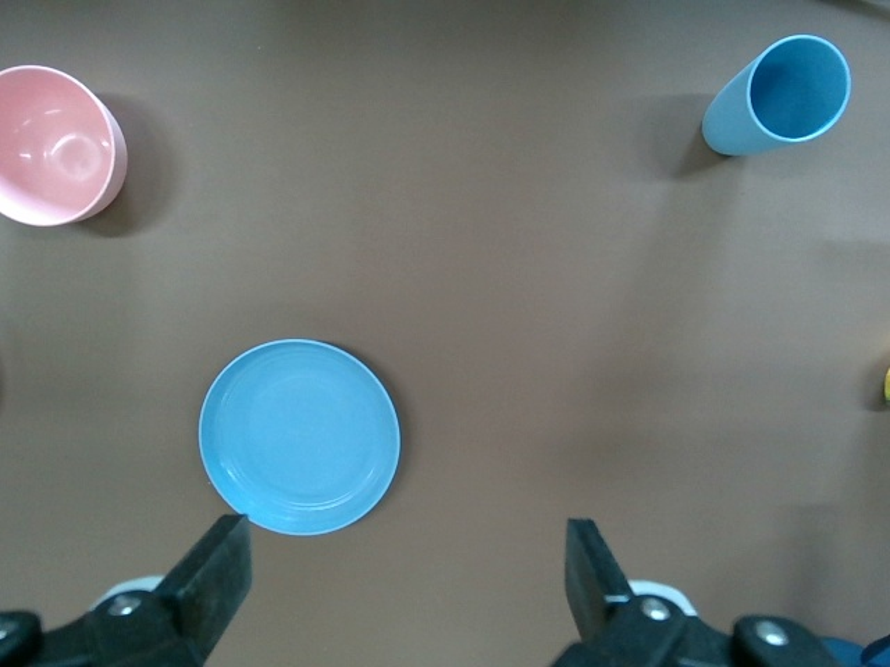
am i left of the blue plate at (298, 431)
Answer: No
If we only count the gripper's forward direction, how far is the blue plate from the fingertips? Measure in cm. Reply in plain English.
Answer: Estimated 37.7cm.
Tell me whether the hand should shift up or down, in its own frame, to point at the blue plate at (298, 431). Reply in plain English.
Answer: The gripper should go down.
